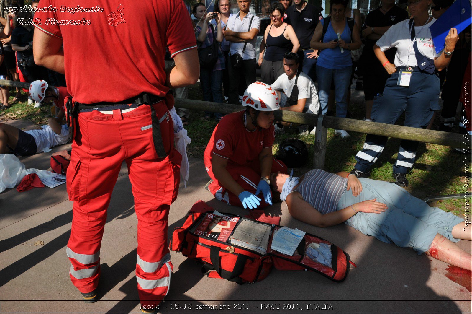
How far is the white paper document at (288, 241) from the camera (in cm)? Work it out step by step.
Edge pixels: (273, 234), (298, 245)
True size: about 22.8 cm
Size in the image = sqrt((298 - 273)^2 + (245 - 234)^2) = 27 px
Focal length: about 350 px
Depth = focal length * true size / size in the image = 350 * 22.8 / 27 = 295.6 cm
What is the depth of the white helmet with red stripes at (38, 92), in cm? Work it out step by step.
Edge pixels: (38, 80), (38, 102)
True size: about 31.3 cm
Size in the image = 102 - 80 = 22 px
Depth = focal length * true size / size in the image = 350 * 31.3 / 22 = 498.0 cm
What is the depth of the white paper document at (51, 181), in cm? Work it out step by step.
Edge pixels: (43, 184), (65, 176)
True size: about 29.5 cm
Size in the image = sqrt((65 - 43)^2 + (184 - 176)^2) = 23 px
Depth = focal length * true size / size in the image = 350 * 29.5 / 23 = 448.9 cm
